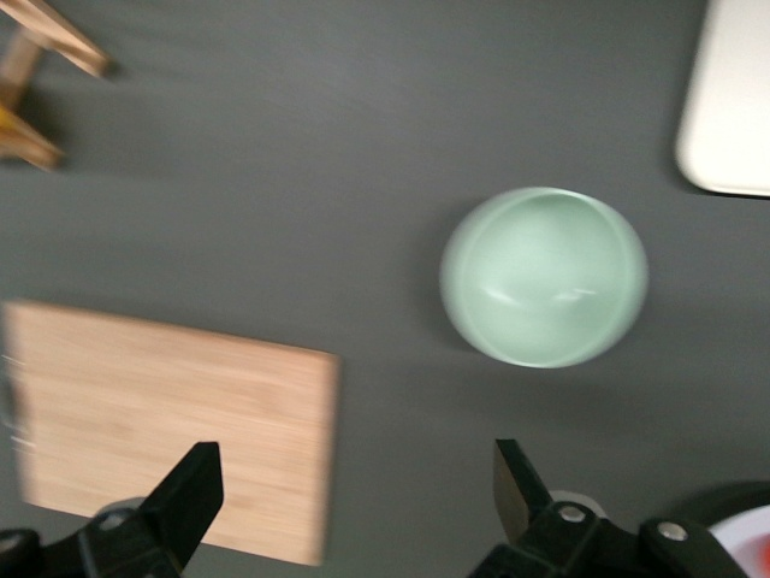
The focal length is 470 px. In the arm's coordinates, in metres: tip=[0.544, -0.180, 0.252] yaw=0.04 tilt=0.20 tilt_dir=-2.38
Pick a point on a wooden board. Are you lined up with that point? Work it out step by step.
Wooden board: pixel (118, 391)
Where the gripper would land: (420, 300)
Error right in the image ≈ -0.305 m
Error up in the image ≈ -0.096 m
Image right, in the arm's axes = (cos(yaw), sin(yaw)) = (cos(0.04), sin(0.04)) = (0.999, 0.040)
Image up, in the arm's axes = (-sin(yaw), cos(yaw)) = (-0.040, 0.999)
Move = error right · image right + error up · image up = -0.305 · (0.999, 0.040) + (-0.096) · (-0.040, 0.999) = (-0.301, -0.108) m
New position = tip + move = (0.544, -0.180) + (-0.301, -0.108) = (0.243, -0.288) m
Distance to move = √((-0.301)² + (-0.108)²) = 0.320 m
Lined up (within 0.02 m)? 0.320 ≥ 0.02, so no
